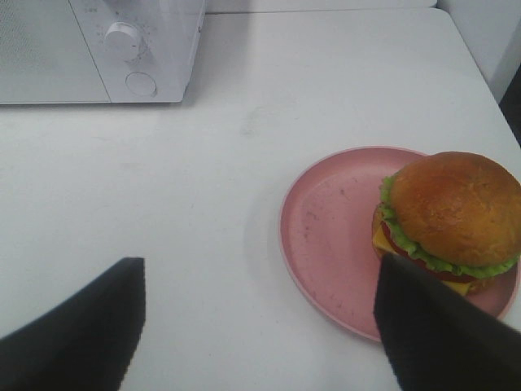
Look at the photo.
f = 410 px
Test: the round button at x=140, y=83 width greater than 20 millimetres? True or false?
True.

